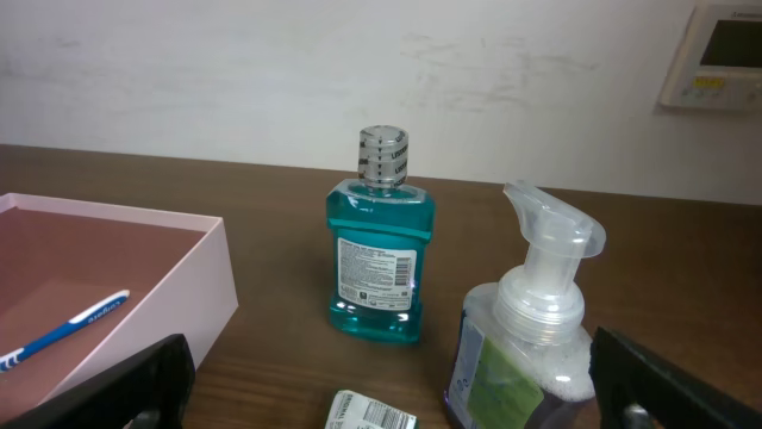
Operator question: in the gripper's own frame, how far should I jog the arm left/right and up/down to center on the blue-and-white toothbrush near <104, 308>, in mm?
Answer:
Go 237 mm to the left and 140 mm down.
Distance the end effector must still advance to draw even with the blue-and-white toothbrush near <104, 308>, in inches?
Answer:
About 7.6 in.
